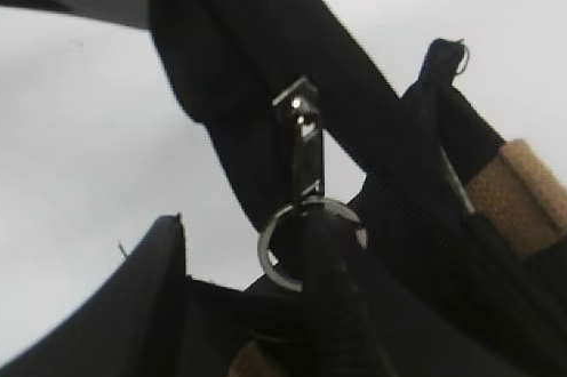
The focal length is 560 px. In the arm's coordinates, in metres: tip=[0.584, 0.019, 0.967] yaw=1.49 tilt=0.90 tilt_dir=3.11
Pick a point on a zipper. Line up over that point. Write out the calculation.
Zipper: at (308, 147)
Spot straight below the gripper: (266, 363)
Gap right in the image ≈ 0.014 m
Gap up in the image ≈ 0.015 m
Image right, in the arm's axes = (cos(yaw), sin(yaw)) = (cos(1.49), sin(1.49)) = (0.081, 0.997)
Image up, in the arm's axes = (-sin(yaw), cos(yaw)) = (-0.997, 0.081)
Move = gap right * image right + gap up * image up = 0.014 * (0.081, 0.997) + 0.015 * (-0.997, 0.081) = (-0.014, 0.015) m
Goal = tip + move = (0.584, 0.019) + (-0.014, 0.015) = (0.570, 0.034) m
Length of the move = sqrt((-0.014)^2 + 0.015^2) = 0.021 m
Lined up before the move (within 0.02 m)? 0.021 >= 0.02, so no
